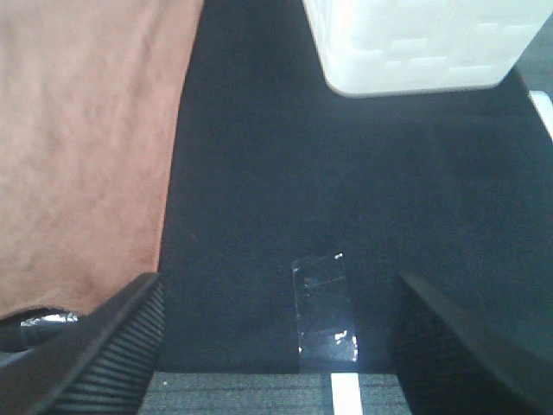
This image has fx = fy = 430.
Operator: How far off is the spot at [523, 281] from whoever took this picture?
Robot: 36.4 cm
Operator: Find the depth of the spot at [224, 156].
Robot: 40.7 cm
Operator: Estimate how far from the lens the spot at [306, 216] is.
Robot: 37.8 cm
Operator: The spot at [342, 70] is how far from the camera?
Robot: 44.8 cm
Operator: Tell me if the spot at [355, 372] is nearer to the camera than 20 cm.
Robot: no
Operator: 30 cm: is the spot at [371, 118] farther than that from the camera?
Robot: yes
